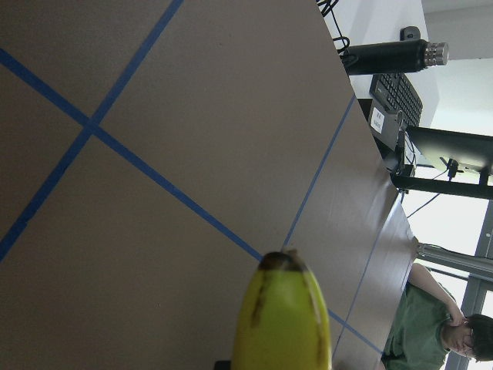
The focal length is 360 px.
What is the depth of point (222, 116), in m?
0.47
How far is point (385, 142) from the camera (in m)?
1.00
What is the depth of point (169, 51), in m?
0.40
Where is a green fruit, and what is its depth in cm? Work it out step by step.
Position in the image: (283, 333)
Edge pixels: (240, 310), (326, 310)
Size in pixels = 326 - 240 = 86 px
True size ≈ 3.6 cm
Distance from the camera = focal length · true size / size in pixels = 360 · 3.6 / 86 = 15.1 cm
